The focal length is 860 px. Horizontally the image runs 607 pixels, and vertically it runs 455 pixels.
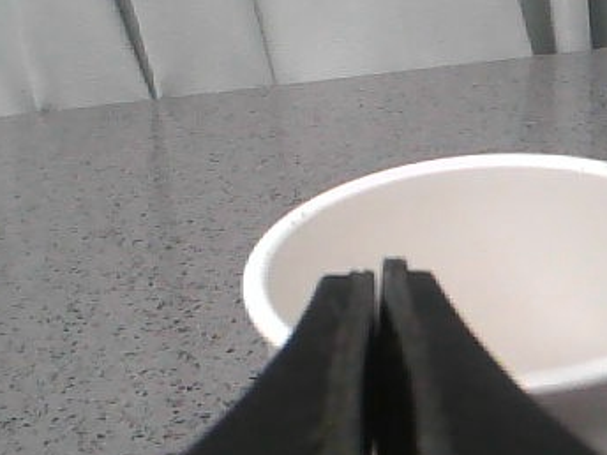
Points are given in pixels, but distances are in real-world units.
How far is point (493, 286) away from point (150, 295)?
185 millimetres

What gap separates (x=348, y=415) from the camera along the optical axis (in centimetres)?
8.5

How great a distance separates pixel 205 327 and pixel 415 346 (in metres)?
0.244

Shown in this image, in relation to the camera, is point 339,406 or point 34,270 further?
point 34,270

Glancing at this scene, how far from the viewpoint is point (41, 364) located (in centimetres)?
33.3

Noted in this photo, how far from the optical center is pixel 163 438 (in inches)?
11.04

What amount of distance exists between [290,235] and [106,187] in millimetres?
315

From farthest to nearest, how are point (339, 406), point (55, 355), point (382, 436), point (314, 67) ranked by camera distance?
point (314, 67) > point (55, 355) > point (382, 436) > point (339, 406)

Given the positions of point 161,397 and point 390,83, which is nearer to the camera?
point 161,397

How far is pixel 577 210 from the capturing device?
7.80 inches

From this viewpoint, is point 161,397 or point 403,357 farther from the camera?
point 161,397

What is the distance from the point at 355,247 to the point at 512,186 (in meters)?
0.041

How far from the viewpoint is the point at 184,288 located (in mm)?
368

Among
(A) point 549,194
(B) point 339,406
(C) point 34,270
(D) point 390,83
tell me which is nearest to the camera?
(B) point 339,406

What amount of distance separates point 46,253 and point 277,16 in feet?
0.910

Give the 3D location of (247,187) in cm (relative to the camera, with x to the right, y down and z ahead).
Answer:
(-2.9, -2.1, 46.0)

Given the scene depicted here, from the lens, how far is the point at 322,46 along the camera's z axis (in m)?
0.627

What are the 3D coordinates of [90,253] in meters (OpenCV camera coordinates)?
(-0.098, 0.011, 0.415)

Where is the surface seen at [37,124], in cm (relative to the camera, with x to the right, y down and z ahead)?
(-18.8, -7.4, 63.0)

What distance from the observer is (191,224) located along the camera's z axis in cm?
42.5

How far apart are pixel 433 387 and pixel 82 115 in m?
0.580

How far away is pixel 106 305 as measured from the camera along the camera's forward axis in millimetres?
364

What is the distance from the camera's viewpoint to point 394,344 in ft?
0.340
